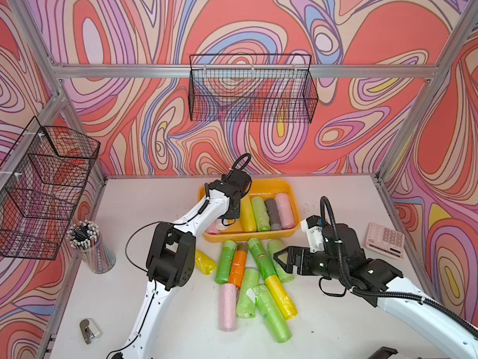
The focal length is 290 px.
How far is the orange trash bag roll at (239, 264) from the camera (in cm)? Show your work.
True span ≈ 14.1 cm
Endpoints: (234, 285), (244, 242)
Span in pixels = √((244 - 234)² + (285 - 242)²) = 44 px
Depth = focal length · true span / span in pixels = 290 · 14.1 / 44 = 92.9 cm
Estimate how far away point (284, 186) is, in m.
1.10
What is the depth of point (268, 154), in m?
1.19
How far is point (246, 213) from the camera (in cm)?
105.1
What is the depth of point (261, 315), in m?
0.85
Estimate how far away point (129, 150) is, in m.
1.15
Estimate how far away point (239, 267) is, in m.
0.92
